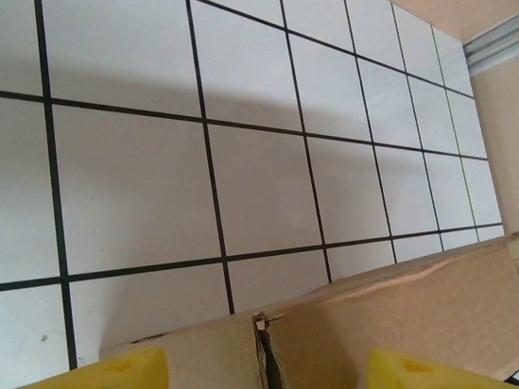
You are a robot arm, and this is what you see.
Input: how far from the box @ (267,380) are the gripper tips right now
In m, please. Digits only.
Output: 0.006
